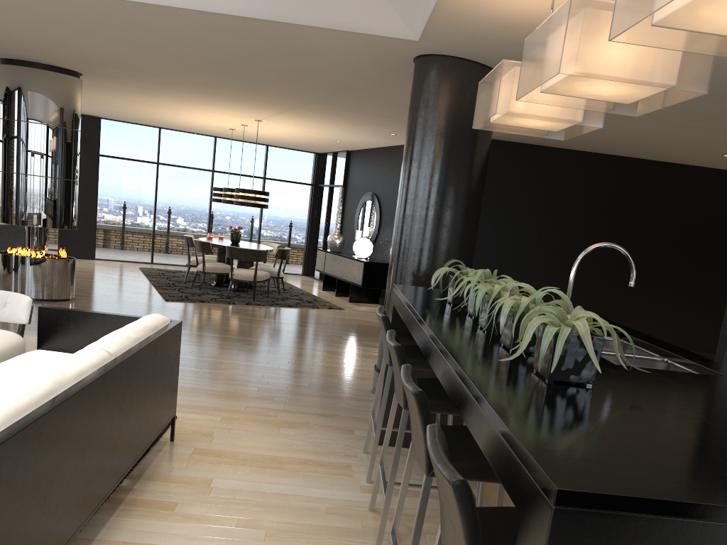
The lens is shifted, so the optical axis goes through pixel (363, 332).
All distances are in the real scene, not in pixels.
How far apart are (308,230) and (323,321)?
232 inches

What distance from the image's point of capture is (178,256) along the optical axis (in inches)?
518

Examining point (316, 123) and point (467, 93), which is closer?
point (467, 93)

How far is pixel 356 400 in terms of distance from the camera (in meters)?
5.11

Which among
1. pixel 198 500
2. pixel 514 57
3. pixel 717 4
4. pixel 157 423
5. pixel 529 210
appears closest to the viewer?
pixel 717 4

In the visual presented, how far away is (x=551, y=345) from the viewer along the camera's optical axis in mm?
1794

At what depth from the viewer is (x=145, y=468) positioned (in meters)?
3.40

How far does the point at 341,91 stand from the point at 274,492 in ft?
15.5

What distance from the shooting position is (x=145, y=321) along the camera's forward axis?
10.8ft

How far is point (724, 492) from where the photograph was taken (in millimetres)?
1114

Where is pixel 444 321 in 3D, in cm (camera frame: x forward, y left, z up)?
(274, -35, 5)

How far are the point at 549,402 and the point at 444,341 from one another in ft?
2.31

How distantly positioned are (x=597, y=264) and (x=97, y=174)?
30.5 ft

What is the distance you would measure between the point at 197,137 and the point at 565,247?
788 centimetres

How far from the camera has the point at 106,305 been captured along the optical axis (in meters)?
7.88

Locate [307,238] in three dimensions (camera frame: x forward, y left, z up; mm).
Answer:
(14136, 1273, 2131)

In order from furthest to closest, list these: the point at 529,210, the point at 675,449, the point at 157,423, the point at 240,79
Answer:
the point at 529,210, the point at 240,79, the point at 157,423, the point at 675,449

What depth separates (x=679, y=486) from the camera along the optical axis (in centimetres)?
111

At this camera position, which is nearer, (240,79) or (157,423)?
(157,423)

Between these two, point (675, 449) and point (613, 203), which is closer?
point (675, 449)

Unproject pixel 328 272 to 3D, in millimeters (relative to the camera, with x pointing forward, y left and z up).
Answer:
(11695, 656, 1114)

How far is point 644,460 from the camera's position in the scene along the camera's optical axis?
4.03 feet

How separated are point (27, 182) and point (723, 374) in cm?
748
